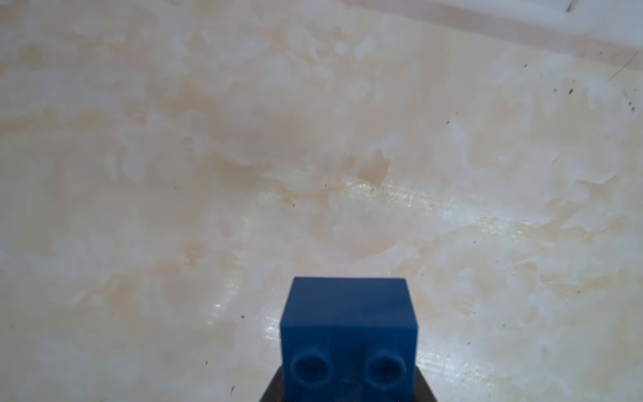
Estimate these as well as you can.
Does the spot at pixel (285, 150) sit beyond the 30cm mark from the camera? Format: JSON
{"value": false}

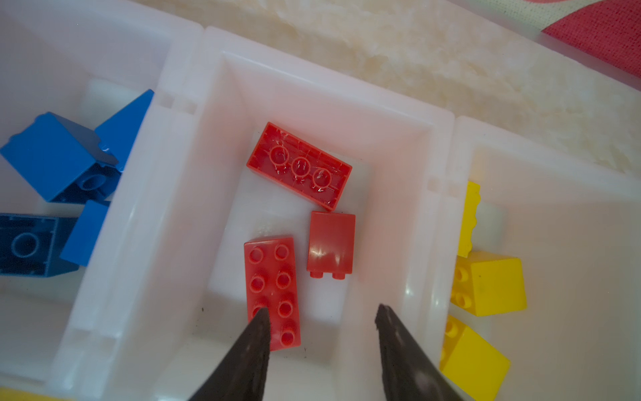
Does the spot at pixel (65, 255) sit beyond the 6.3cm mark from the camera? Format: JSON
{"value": true}

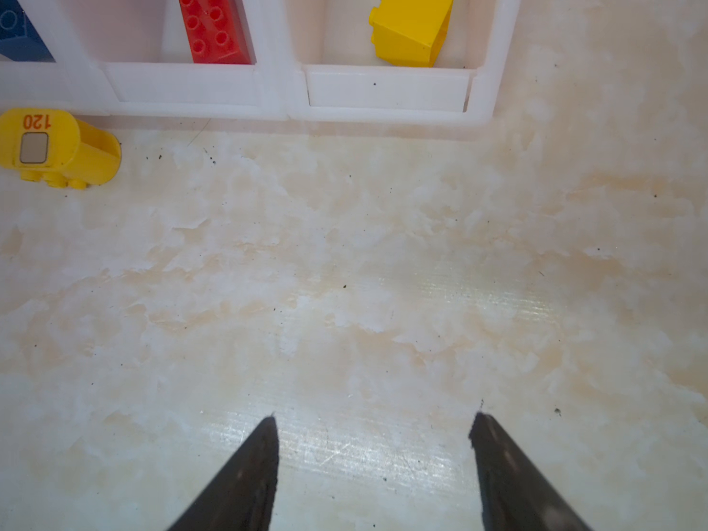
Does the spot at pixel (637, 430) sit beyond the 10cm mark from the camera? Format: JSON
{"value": true}

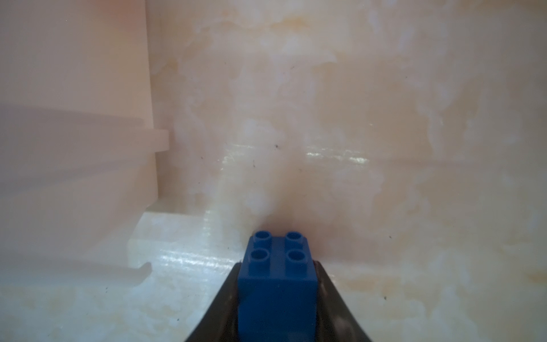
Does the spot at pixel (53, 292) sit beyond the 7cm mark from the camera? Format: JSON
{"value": true}

